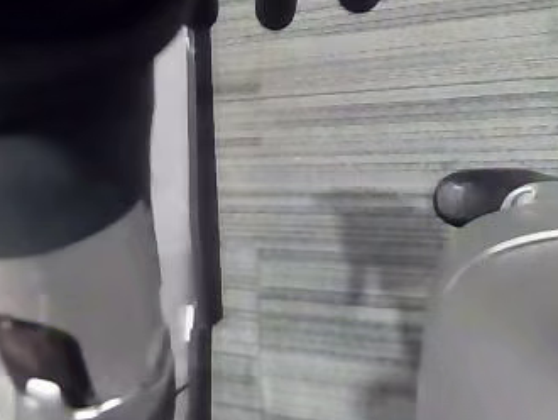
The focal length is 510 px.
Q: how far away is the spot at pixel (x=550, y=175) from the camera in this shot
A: 55.0 centimetres
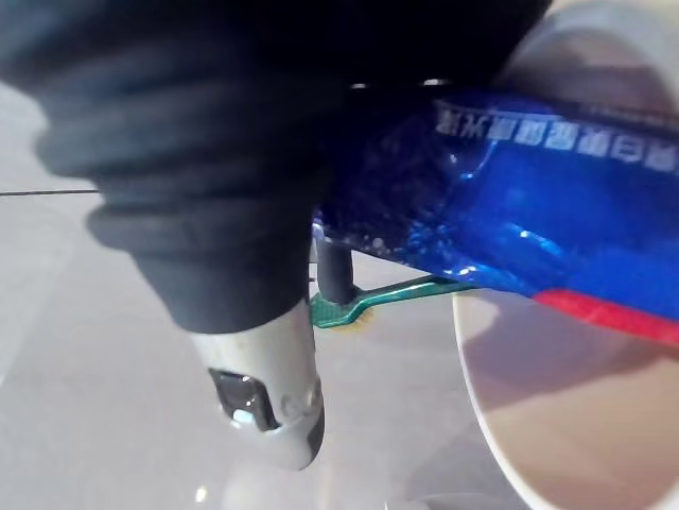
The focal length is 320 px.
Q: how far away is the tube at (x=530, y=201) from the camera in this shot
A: 7.0 centimetres
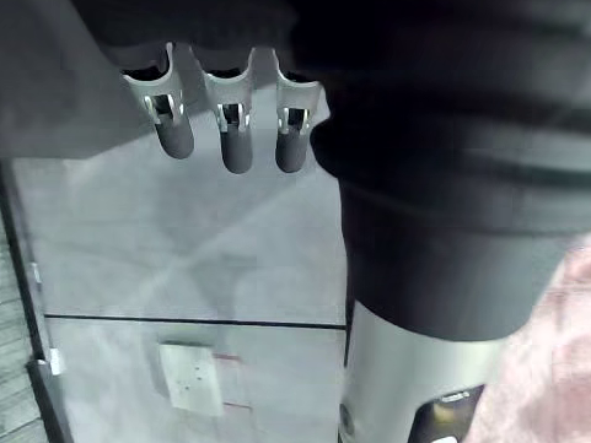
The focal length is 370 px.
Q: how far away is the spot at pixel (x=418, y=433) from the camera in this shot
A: 8.2 centimetres
